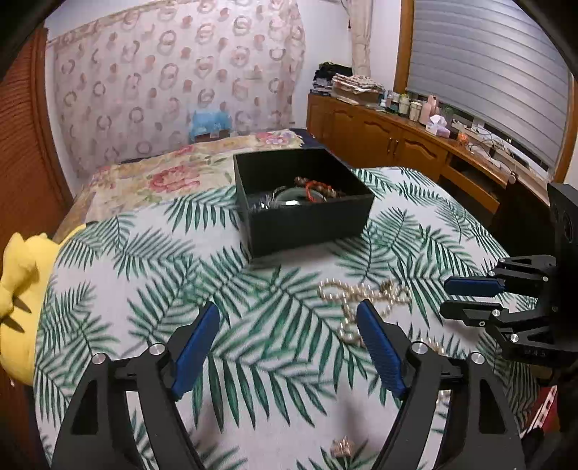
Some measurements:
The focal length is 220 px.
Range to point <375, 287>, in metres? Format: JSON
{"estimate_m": 0.201}

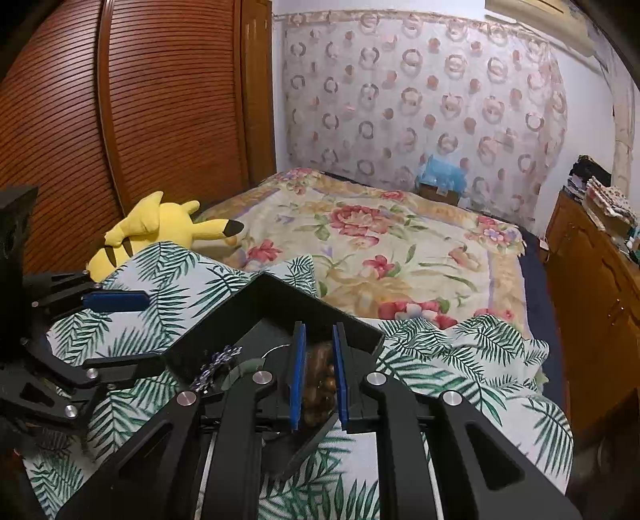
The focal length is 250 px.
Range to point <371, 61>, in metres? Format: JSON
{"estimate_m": 1.318}

